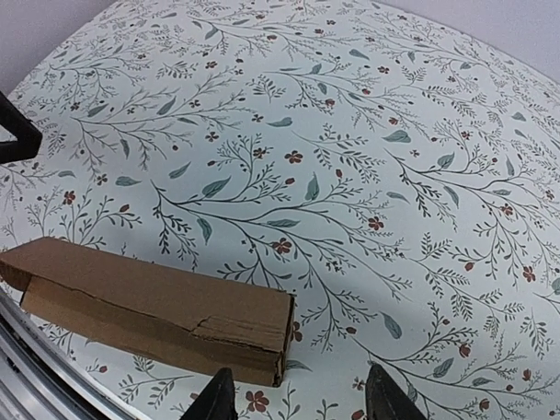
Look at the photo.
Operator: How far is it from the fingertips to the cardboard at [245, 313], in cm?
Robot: 5.7 cm
